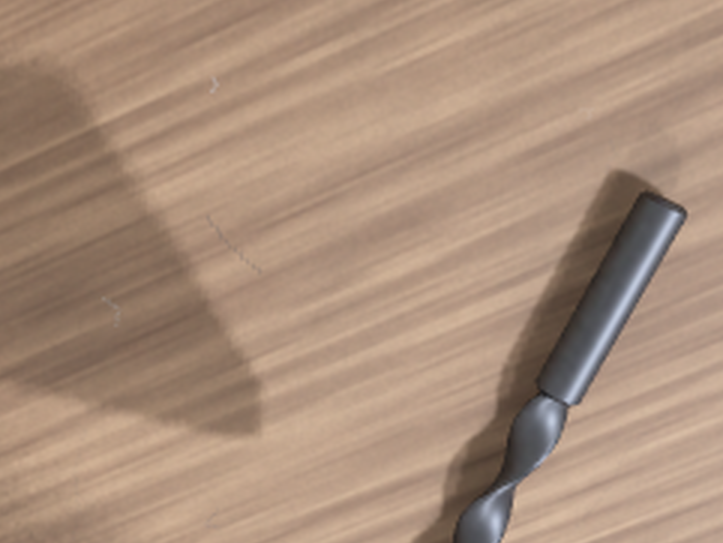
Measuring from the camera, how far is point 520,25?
165 mm

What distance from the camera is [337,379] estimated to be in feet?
0.579

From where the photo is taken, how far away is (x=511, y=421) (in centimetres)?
18.2

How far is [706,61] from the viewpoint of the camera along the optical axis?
17.0 cm

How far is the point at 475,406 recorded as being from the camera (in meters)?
0.180

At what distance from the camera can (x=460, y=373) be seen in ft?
0.586
